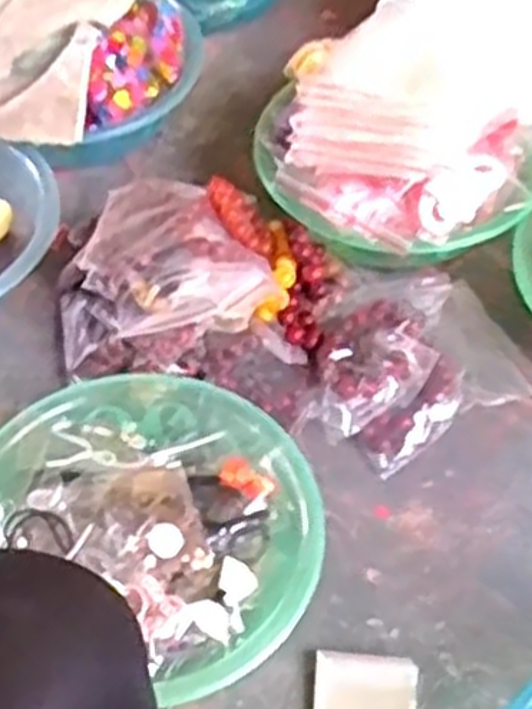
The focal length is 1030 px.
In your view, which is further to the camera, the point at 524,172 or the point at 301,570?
the point at 524,172

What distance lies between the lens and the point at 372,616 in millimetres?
690

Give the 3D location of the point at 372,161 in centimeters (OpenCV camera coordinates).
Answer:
(7.8, -14.2, 79.5)

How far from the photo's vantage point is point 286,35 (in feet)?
3.60

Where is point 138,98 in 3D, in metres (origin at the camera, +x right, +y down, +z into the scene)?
(-0.110, -0.219, 0.912)

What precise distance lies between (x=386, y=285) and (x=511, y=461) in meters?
0.18

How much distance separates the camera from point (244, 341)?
777mm

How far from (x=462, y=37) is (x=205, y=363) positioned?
0.40m

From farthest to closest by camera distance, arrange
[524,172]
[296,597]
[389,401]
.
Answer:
[524,172] → [389,401] → [296,597]

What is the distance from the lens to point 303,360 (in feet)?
2.58

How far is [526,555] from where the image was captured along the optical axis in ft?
2.38

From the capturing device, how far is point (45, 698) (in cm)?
40.6

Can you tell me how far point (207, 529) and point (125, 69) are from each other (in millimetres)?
434

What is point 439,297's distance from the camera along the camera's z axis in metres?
0.83

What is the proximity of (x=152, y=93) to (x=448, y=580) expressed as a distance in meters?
0.49

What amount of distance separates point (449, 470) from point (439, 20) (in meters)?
0.43

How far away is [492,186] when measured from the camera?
82.5cm

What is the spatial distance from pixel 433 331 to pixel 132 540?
300 mm

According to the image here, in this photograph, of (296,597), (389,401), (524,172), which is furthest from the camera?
(524,172)

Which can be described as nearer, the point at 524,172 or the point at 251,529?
the point at 251,529

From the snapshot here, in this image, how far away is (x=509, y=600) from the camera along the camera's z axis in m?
0.70

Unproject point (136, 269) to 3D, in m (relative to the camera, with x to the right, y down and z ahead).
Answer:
(-0.094, -0.061, 0.758)

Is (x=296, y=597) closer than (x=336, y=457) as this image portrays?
Yes
